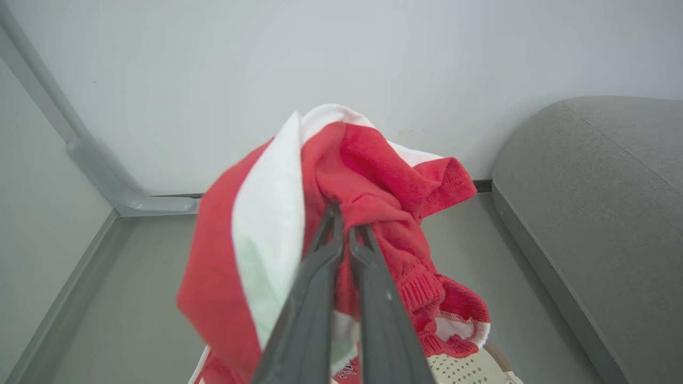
Seen from the camera, which is farther off, the spot at [94, 232] or the spot at [101, 37]?
=> The spot at [94, 232]
Could you check which is nearer to the camera, the spot at [522, 268] or the spot at [61, 279]?
=> The spot at [61, 279]
From this vantage point, how far off is the spot at [390, 52]? Answer in cm.
=> 44.7 centimeters
How far away from the viewer does the spot at [271, 115] sit? Answer in cm.
=> 50.5 centimeters
Calculate the distance from the spot at [271, 115] to the spot at [94, 232]. Answer in cm.
=> 42.3 centimeters
In the actual world, the spot at [390, 52] is how far from the spot at [618, 150]? Answer in cm.
=> 40.0 centimeters
Would the spot at [618, 150] be more than 20 centimeters from the camera in this shot?
=> Yep
